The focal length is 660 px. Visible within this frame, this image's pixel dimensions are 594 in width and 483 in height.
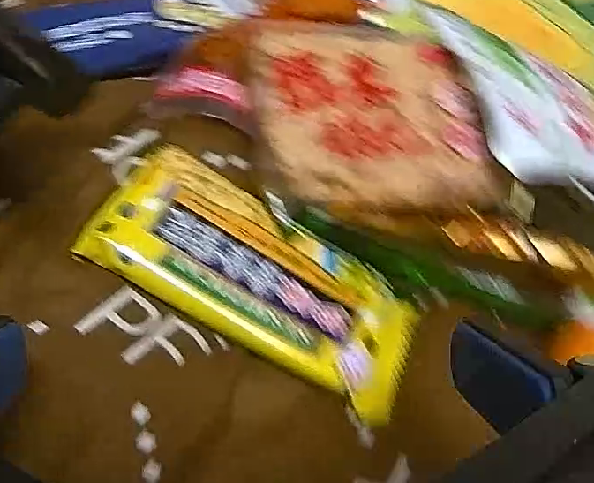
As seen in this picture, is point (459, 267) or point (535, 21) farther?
point (535, 21)

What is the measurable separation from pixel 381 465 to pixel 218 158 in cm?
11.7

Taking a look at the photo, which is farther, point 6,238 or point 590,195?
point 590,195

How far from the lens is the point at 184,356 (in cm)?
18.8

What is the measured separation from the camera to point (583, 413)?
0.079 m

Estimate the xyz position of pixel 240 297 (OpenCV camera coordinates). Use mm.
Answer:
(-17, 17, 201)

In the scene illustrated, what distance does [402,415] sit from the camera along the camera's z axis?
202 millimetres

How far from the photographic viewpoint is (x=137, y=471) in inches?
6.34

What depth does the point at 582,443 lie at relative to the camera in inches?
2.90

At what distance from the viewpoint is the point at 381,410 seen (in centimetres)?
20.1

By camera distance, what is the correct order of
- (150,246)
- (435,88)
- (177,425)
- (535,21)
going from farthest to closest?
1. (535,21)
2. (435,88)
3. (150,246)
4. (177,425)

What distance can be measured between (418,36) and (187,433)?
0.595 feet

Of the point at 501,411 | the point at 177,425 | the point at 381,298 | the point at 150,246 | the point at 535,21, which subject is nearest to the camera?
the point at 501,411

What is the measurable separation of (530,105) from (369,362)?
12.6 cm

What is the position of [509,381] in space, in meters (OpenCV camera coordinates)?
(0.038, 0.025, 0.111)

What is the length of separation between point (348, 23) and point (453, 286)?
0.123 m

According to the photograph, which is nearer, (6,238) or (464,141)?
(6,238)

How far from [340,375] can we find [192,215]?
69 millimetres

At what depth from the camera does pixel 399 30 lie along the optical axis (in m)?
0.270

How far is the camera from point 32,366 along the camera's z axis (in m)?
0.166

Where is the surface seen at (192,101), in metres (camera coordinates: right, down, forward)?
(-0.038, -0.050, 0.233)

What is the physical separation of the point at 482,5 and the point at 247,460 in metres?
0.329

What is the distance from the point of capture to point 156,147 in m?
0.224
